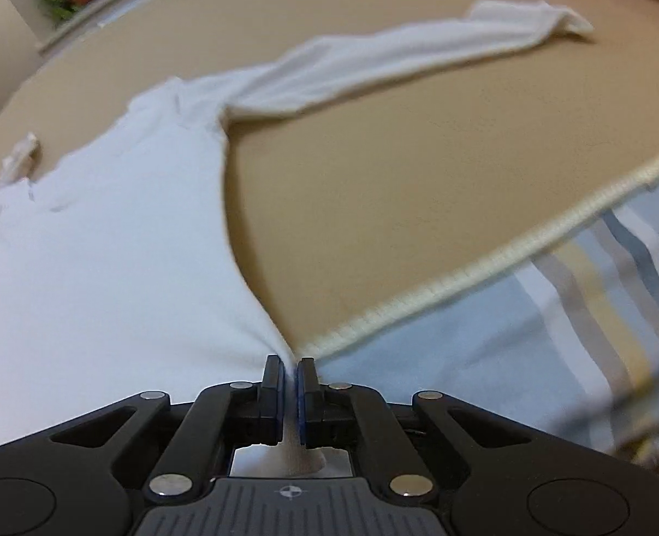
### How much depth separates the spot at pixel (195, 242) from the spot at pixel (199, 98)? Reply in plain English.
That's about 120 mm.

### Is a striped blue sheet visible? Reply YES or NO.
YES.

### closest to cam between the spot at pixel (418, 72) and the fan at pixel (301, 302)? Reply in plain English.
There isn't a fan in this view.

